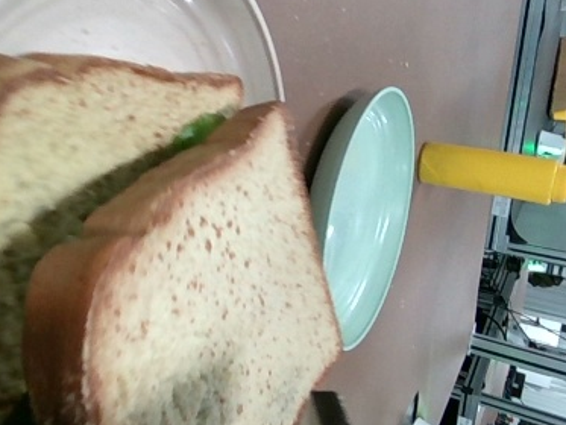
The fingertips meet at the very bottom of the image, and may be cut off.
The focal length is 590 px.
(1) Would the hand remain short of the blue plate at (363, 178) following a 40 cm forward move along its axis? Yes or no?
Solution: no
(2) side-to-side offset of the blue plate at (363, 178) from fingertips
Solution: 128 mm to the right
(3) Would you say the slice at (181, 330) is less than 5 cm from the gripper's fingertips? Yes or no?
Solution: yes
